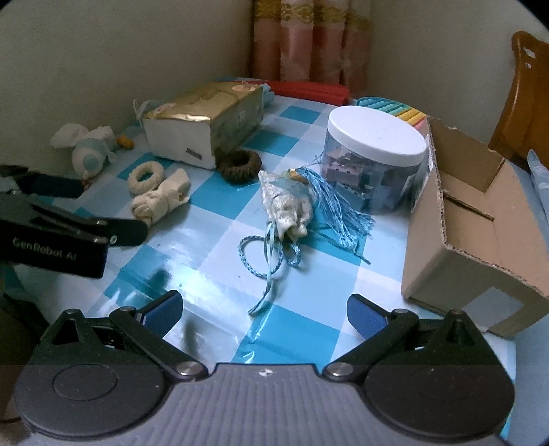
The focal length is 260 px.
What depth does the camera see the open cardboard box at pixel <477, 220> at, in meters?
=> 0.221 meters
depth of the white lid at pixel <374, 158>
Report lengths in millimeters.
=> 181 millimeters
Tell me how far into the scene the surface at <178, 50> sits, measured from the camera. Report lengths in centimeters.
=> 35.7 centimeters
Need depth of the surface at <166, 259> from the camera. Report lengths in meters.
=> 0.182 meters
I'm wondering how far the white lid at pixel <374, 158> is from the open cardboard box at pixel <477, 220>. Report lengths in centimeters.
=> 16.8 centimeters
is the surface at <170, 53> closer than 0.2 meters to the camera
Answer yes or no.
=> no
